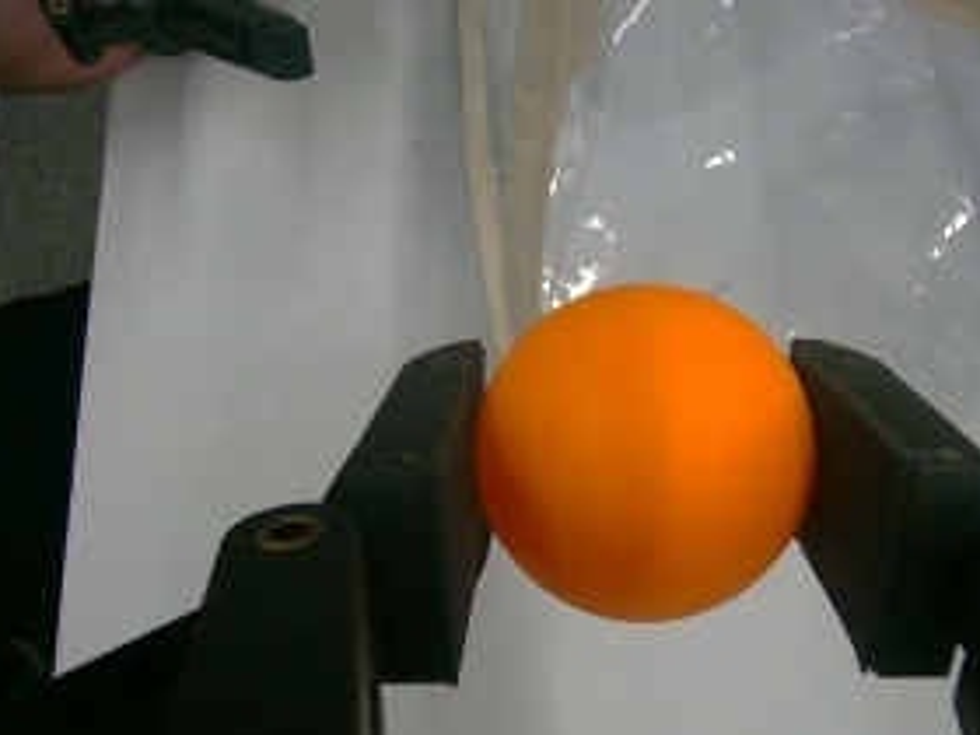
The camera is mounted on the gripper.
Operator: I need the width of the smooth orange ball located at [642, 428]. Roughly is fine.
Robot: Somewhere near 4 centimeters.
